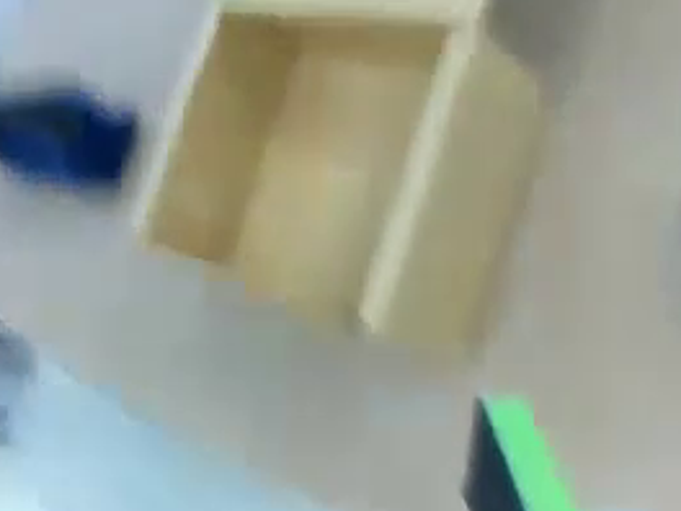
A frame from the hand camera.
ok so the point at <594, 145> and the point at <205, 89>, which one is further away from the camera in this shot
=> The point at <205, 89>
Which sits closer to the camera, the point at <83, 58> or the point at <421, 81>, in this frame?
=> The point at <421, 81>
What's the distance between the point at <205, 89> and the point at <594, 145>? Roughly is fine.
=> Approx. 29 cm
